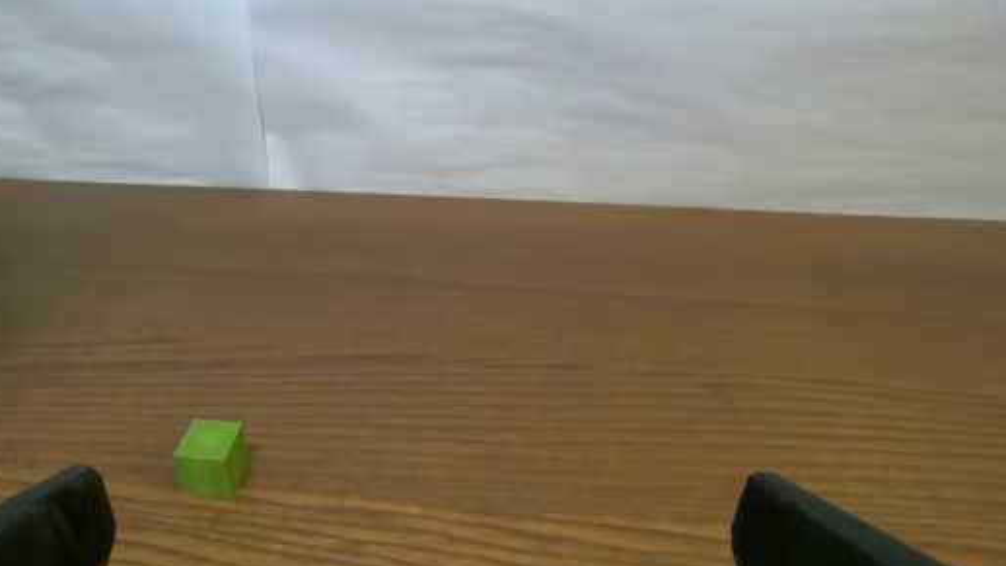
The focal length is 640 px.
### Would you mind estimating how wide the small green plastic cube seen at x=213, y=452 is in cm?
4 cm

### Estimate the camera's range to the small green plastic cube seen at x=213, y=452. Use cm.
31 cm

